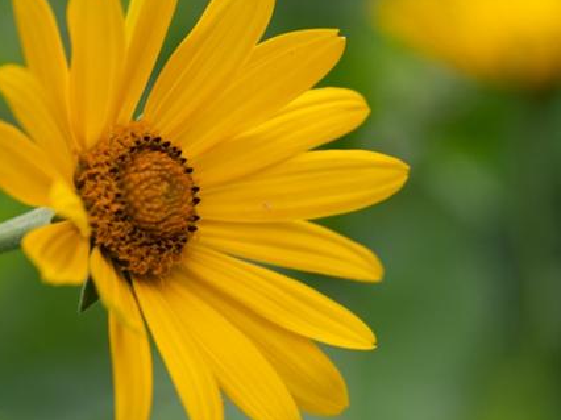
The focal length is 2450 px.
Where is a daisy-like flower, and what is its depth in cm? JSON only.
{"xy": [188, 191], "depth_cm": 32.3}
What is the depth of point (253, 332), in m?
0.318
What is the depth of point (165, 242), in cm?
31.9
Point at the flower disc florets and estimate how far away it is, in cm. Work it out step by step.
Pixel: (138, 200)
Endpoints: (117, 131), (162, 275)
Span in the image = √((162 − 117)² + (275 − 131)²) = 151 px
True span ≈ 2.0 cm
Distance = focal length × true span / span in the image = 2450 × 2.0 / 151 = 32.5 cm
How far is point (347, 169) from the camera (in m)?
0.319
